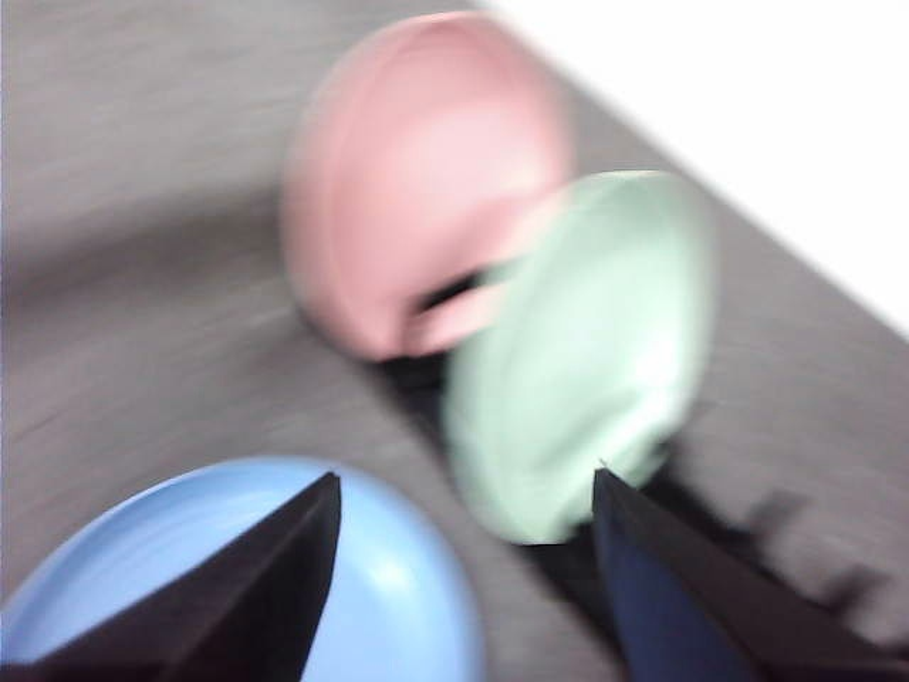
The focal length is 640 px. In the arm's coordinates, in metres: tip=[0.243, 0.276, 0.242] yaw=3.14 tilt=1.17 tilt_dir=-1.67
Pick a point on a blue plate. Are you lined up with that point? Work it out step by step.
Blue plate: pixel (178, 533)
Where the gripper would land if lowered straight down: below the image
Gap right in the image ≈ -0.096 m
Gap up in the image ≈ 0.091 m
Image right, in the arm's axes = (cos(yaw), sin(yaw)) = (cos(3.14), sin(3.14)) = (-1.000, 0.002)
Image up, in the arm's axes = (-sin(yaw), cos(yaw)) = (-0.002, -1.000)
Move = gap right · image right + gap up · image up = -0.096 · (-1.000, 0.002) + 0.091 · (-0.002, -1.000) = (0.096, -0.091) m
Target = tip + move = (0.243, 0.276) + (0.096, -0.091) = (0.339, 0.185) m
Distance to move = √(0.096² + (-0.091)²) = 0.132 m
Lined up (within 0.02 m)? 0.132 ≥ 0.02, so no
